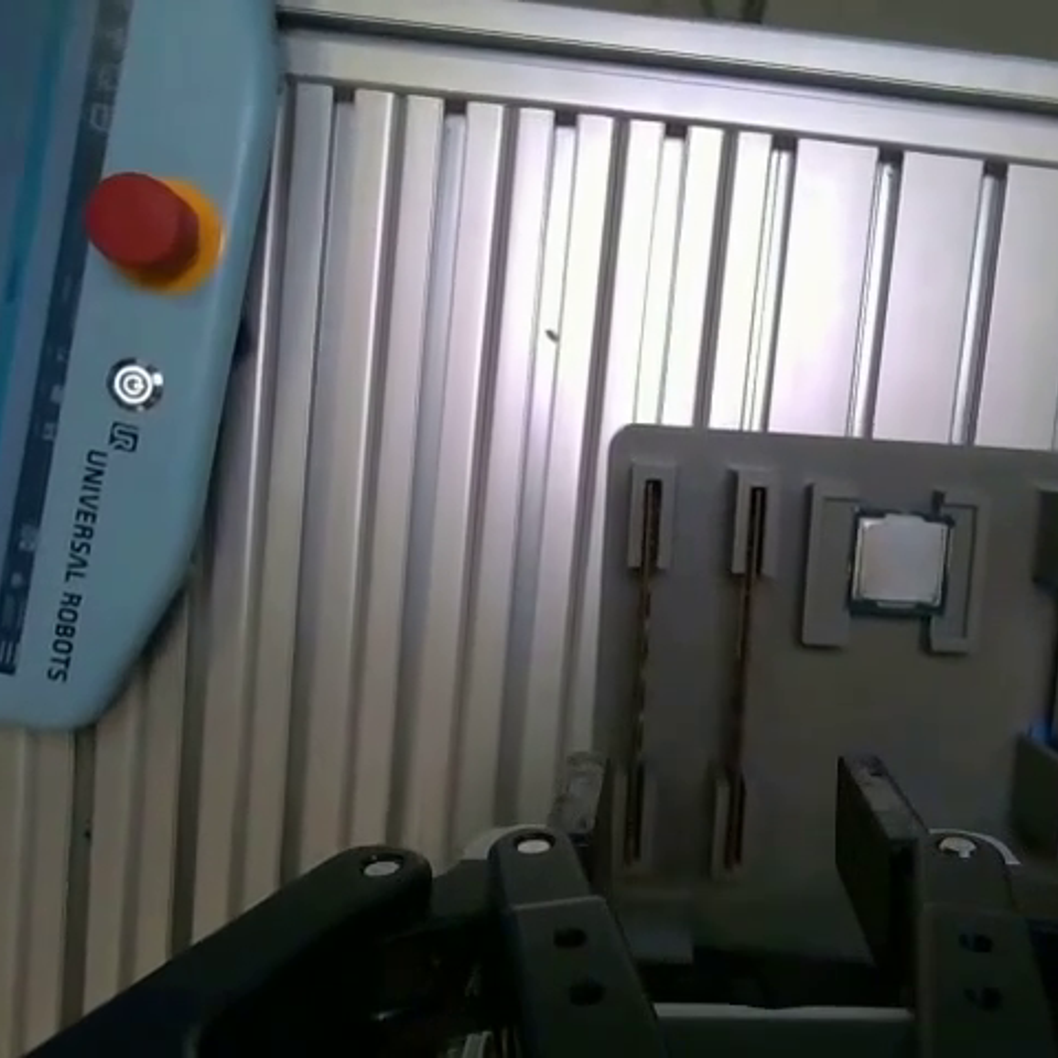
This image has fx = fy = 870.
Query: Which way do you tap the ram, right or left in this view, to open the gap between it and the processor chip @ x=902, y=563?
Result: Left.
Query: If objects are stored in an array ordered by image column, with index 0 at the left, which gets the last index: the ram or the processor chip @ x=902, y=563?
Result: The processor chip.
